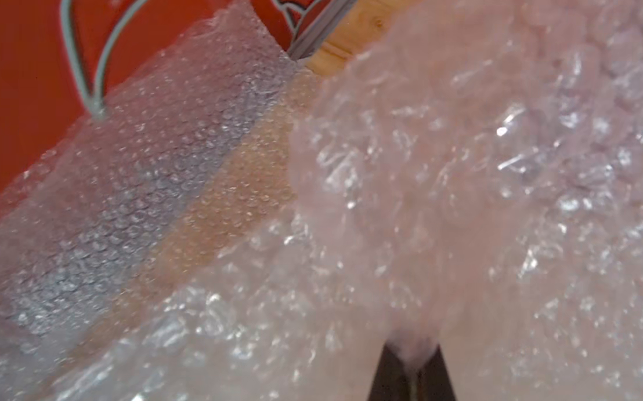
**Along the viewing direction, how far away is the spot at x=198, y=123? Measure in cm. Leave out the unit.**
35.7

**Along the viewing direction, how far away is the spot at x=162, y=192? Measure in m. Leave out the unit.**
0.350

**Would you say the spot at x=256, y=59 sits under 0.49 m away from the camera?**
Yes

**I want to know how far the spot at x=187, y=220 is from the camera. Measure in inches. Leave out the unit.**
13.6

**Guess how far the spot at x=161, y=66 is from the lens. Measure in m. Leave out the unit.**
0.318

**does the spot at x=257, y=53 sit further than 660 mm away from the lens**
No

